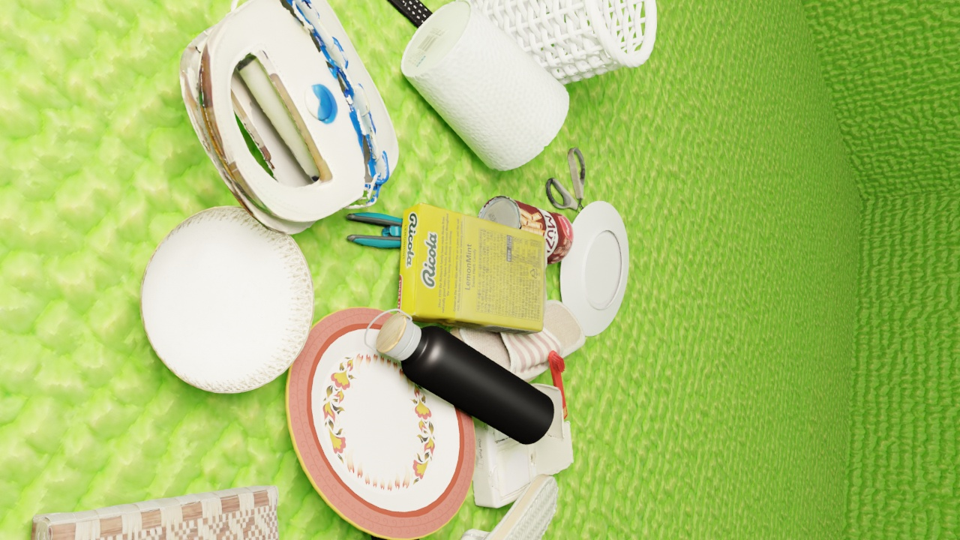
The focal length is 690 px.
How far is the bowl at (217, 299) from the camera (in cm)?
54.3
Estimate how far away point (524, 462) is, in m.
0.81
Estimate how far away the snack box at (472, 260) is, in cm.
75.8
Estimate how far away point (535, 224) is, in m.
0.85
